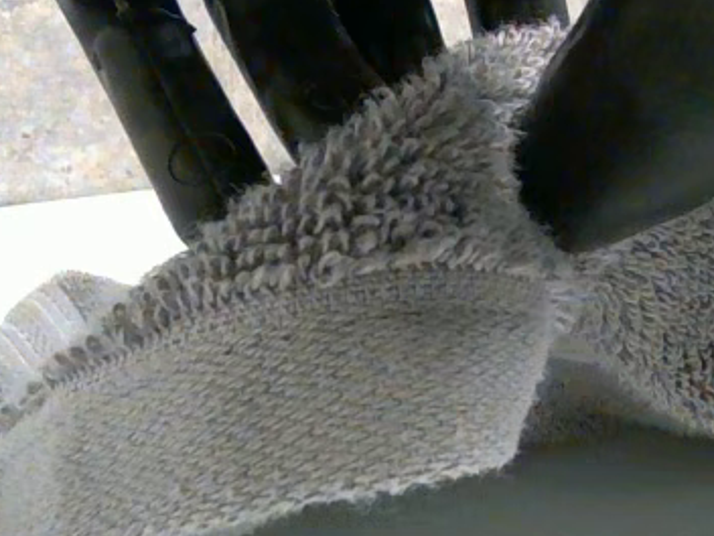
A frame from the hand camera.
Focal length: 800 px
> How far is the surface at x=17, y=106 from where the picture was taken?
60.0 centimeters
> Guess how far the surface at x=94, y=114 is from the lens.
62.5 centimeters
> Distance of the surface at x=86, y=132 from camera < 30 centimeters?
no
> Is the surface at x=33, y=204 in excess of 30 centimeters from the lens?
yes
